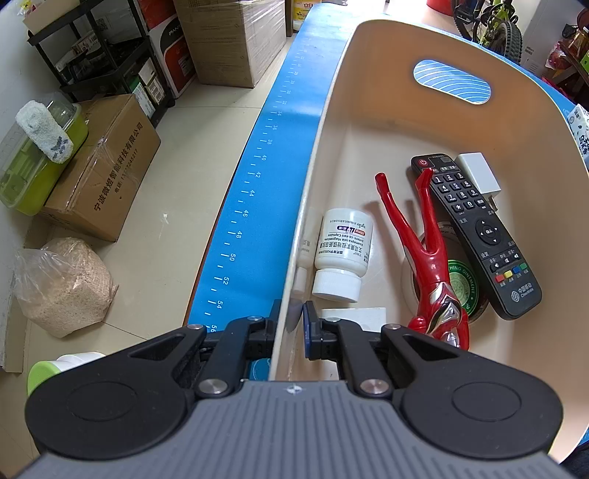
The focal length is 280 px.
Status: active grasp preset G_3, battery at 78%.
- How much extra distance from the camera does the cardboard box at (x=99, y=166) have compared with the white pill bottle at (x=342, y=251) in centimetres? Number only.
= 38.7
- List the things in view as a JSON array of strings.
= ["beige bin", "black remote control", "white bottle", "red-handled tool", "white charger block", "green round tin", "blue surface with white markings", "cardboard boxes", "clear plastic bag", "black shelf", "bicycle", "black gripper"]
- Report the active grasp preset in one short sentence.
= The active grasp preset is G_3.
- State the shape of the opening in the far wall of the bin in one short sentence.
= The opening is an oval.
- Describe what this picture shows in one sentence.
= A black gripper reaches over the edge of a beige bin holding a remote control, a white bottle, a red-handled tool and a few other small items, on a blue surface in a cluttered room.
